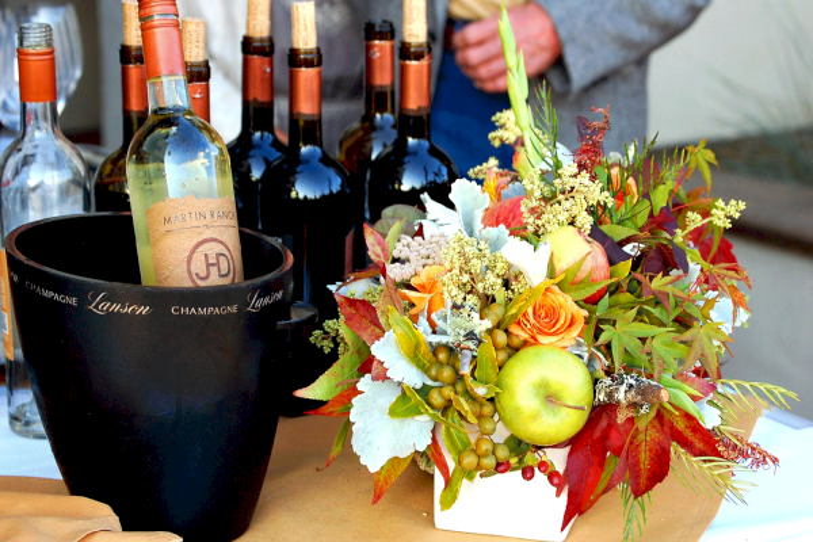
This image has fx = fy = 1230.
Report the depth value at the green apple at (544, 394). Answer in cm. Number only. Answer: 78.1
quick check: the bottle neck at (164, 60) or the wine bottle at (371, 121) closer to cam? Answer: bottle neck
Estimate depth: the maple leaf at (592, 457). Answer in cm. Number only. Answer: 80.4
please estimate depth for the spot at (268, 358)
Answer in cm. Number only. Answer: 81.0
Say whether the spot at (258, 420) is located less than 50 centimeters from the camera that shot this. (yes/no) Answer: no
